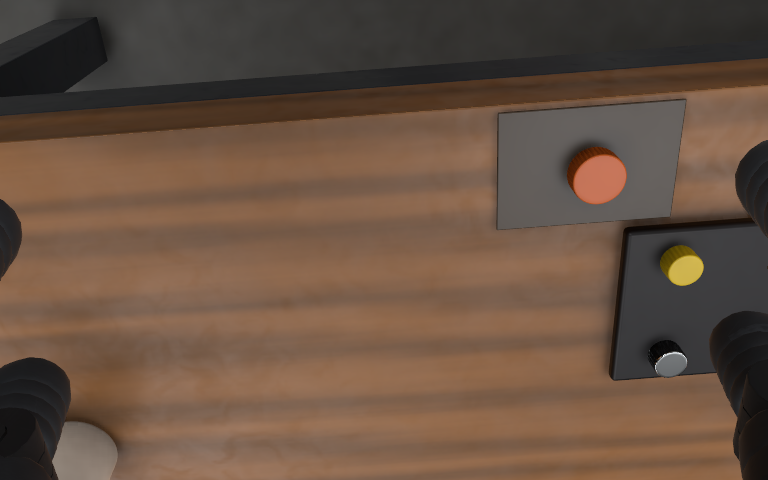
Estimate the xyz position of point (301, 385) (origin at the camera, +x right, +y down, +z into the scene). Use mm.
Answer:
(-69, 121, 576)

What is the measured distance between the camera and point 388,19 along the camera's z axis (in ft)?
4.15

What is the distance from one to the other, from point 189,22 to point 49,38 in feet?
0.86

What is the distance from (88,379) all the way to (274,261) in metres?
0.19

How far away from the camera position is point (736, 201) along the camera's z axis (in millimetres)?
513

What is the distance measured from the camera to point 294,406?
0.59 m

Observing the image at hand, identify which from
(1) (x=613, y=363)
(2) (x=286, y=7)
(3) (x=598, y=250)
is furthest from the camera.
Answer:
(2) (x=286, y=7)

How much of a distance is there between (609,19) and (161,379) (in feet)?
3.51

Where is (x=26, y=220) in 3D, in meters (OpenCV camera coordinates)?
(-0.258, -0.014, 0.498)

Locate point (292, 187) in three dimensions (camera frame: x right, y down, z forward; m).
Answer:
(-0.065, -0.038, 0.494)

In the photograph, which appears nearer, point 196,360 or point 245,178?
point 245,178

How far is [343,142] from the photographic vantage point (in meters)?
0.48

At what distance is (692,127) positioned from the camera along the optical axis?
48.5cm

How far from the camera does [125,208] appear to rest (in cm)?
49.7

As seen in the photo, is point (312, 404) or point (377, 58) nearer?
point (312, 404)

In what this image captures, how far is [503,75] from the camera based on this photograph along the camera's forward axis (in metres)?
0.54

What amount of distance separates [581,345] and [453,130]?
218 millimetres

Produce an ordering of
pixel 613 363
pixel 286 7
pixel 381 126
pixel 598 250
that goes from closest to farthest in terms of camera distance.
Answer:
pixel 381 126
pixel 598 250
pixel 613 363
pixel 286 7

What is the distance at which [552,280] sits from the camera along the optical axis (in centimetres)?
53.8

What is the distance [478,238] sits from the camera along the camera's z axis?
519 millimetres

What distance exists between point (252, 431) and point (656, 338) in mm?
345

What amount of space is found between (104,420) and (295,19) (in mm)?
877
